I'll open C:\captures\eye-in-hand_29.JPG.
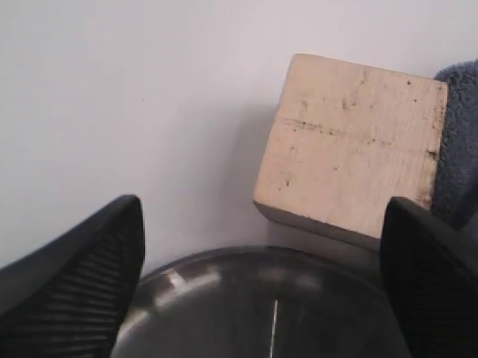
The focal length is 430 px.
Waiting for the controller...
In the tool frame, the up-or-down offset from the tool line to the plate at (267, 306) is 108 mm down.
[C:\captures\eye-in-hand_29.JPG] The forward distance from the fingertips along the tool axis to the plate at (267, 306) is 97 mm.
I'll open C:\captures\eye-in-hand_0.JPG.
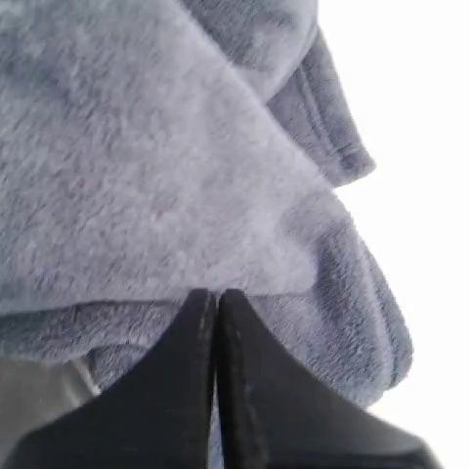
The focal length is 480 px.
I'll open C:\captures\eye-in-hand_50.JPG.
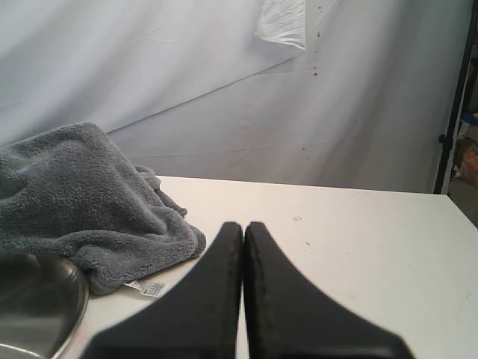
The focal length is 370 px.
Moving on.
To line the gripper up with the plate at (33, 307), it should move 212 mm left and 201 mm down.
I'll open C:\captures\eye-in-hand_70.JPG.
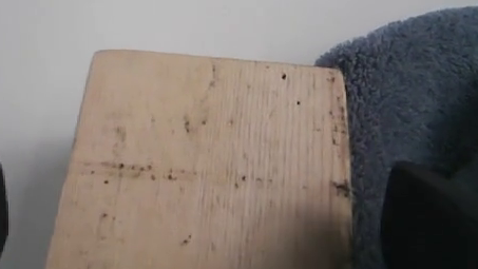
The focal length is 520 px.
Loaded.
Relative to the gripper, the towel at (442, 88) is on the right.
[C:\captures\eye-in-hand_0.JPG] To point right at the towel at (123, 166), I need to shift 27 mm left and 37 mm up.
